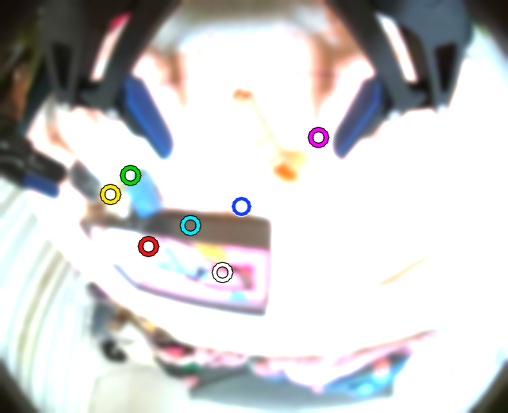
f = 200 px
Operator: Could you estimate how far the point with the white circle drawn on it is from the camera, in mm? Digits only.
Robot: 296
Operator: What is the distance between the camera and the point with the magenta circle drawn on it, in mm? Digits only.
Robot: 144
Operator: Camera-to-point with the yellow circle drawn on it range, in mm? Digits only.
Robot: 196
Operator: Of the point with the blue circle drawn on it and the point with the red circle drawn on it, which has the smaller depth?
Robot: point with the blue circle drawn on it
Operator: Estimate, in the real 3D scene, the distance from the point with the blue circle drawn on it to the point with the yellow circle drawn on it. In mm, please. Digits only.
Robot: 166
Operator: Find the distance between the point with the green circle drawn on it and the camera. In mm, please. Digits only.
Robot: 198
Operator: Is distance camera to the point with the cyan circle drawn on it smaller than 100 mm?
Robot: Nope
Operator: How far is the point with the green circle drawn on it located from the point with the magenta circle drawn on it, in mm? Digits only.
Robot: 207
